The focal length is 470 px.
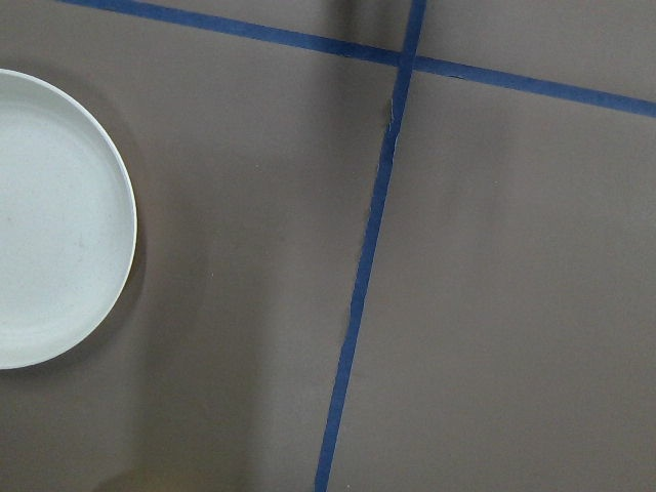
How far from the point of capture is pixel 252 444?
35.1 centimetres

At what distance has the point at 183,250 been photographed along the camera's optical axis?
34.2cm

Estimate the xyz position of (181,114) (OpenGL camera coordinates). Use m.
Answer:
(-0.104, 0.092, -0.334)

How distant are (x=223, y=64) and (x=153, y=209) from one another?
114 mm

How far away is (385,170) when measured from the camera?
1.095 ft

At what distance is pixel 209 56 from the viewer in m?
0.33

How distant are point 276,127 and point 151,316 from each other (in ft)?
0.54

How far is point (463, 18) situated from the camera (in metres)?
0.32

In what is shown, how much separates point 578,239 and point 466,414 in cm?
14.9

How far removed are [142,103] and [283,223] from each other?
130 millimetres

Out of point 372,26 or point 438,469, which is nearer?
point 372,26

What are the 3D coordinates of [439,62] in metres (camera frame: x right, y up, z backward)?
(0.076, 0.126, -0.327)

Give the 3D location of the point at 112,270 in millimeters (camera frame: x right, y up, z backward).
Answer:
(-153, -18, -334)

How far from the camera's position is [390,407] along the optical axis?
0.35 m

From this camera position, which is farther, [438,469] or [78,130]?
[438,469]

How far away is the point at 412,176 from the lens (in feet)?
1.09

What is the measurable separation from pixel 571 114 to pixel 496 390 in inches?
7.96

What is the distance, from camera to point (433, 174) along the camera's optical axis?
33.3 cm

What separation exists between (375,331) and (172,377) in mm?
153

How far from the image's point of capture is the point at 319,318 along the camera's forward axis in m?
0.34
